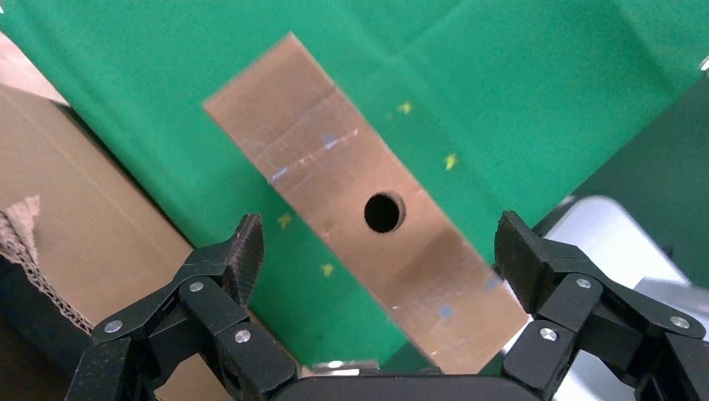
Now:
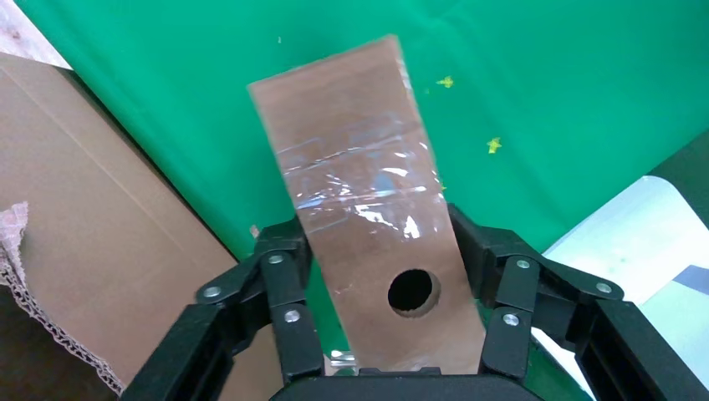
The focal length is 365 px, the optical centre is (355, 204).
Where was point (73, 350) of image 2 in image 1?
[78, 322]
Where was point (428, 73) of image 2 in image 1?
[388, 100]
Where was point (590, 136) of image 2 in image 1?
[531, 150]
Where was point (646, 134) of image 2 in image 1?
[576, 148]
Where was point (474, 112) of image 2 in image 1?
[431, 132]
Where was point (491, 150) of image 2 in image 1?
[449, 165]
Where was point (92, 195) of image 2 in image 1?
[87, 205]
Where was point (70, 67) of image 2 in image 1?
[65, 101]
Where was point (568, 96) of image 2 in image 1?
[509, 117]
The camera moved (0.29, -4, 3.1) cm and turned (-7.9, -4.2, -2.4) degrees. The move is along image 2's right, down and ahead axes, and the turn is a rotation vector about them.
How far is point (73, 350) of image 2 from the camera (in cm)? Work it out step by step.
Match in image 1: (78, 322)
Lens distortion: small
With the camera's turn undone = (78, 322) rotated by (7.9, 4.2, 2.4) degrees = (122, 254)
Disparity in y = 254 - 350 = -96 px
Pixels from centre = 254 - 204 = 50 px
Depth = (focal length * move down - pixels from centre * move ahead) / disparity = (365 * (-4) - 50 * 3.1) / (-96) = (-1460 - 155) / (-96) = -1615 / (-96) = 16.8 cm
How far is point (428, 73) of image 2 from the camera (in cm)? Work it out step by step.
Match in image 1: (388, 100)
Lens distortion: small
With the camera's turn undone = (388, 100) rotated by (7.9, 4.2, 2.4) degrees = (423, 44)
Disparity in y = 44 - 73 = -29 px
Pixels from centre = 44 - 204 = -160 px
Depth = (focal length * move down - pixels from centre * move ahead) / disparity = (365 * (-4) - (-160) * 3.1) / (-29) = (-1460 - (-496)) / (-29) = -964 / (-29) = 33.2 cm
